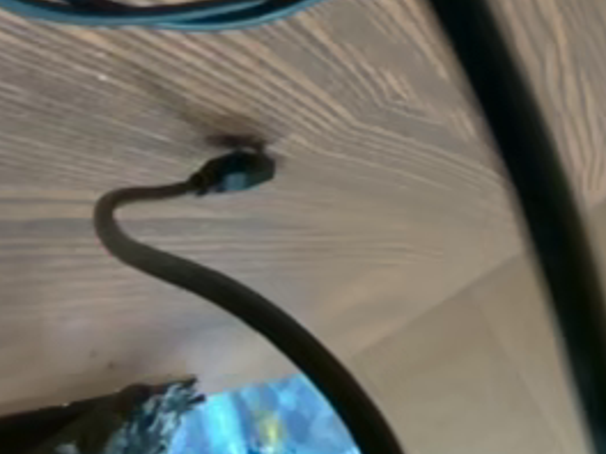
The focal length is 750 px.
### how far behind the spot at pixel x=21, y=30, depth-wise, is the spot at pixel x=368, y=3? No need to be exact.
5 centimetres behind.

### Tell me how much more distant the spot at pixel x=405, y=425 is than the spot at pixel x=262, y=361. No need to be exact.
My estimate is 28 centimetres.

### Which is the far one, the spot at pixel x=510, y=326 or the spot at pixel x=430, y=147?
The spot at pixel x=510, y=326, I'd say.

### From where this photo was taken, how far away is the spot at pixel x=317, y=260? No need to be exact.
Maybe 46 centimetres.

